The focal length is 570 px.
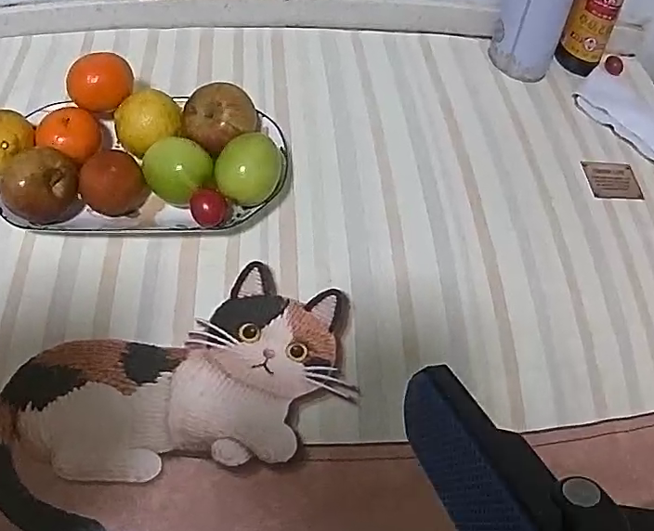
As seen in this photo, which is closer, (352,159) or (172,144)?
(172,144)

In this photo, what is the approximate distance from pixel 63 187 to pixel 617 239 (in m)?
0.522

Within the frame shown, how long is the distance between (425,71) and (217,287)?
0.356 m

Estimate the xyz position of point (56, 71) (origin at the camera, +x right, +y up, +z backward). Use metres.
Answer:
(-0.295, 0.216, -0.562)

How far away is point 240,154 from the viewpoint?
0.441 meters

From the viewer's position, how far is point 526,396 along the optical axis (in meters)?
0.435

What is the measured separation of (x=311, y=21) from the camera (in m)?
0.638

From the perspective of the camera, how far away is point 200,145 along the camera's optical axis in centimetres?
46.5

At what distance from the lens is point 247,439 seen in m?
0.390

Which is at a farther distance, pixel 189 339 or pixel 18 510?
pixel 189 339

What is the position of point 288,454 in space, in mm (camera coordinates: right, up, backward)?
(-22, -132, -389)

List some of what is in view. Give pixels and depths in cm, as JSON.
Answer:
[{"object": "small red fruit", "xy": [208, 207], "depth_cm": 43.5}, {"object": "cat-shaped mat", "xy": [171, 395], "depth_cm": 39.8}, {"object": "white cloth", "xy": [631, 126], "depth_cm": 60.4}, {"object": "oval white plate", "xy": [32, 219], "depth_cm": 41.8}]

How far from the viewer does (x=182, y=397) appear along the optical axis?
1.311 feet

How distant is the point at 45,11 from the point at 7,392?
454 millimetres

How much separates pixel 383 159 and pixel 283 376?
0.776ft

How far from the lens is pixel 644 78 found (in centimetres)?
68.5

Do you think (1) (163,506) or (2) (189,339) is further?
(2) (189,339)

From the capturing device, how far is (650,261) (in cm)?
52.3
